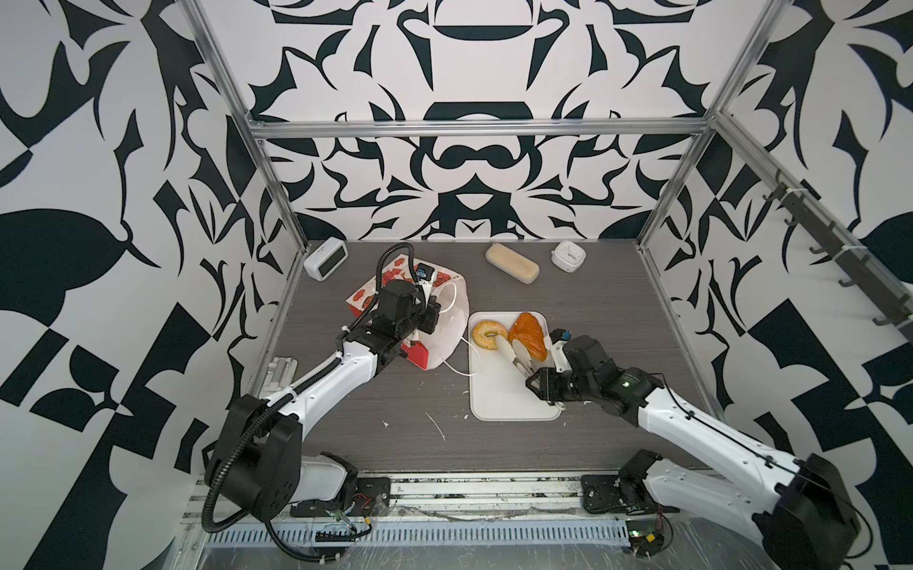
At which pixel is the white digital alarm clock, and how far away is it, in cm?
(331, 255), 110.0 cm
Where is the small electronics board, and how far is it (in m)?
(646, 538), 0.710 m
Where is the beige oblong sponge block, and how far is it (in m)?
(512, 263), 1.127 m
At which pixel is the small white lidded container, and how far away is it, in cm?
(567, 255), 115.3 cm
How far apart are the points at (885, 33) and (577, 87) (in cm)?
50.6
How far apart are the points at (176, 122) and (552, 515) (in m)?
1.098
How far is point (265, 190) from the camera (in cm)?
106.1
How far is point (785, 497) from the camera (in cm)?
40.6
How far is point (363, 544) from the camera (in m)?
0.698
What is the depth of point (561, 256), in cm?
114.0
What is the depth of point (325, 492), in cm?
60.8
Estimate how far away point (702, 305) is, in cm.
99.4
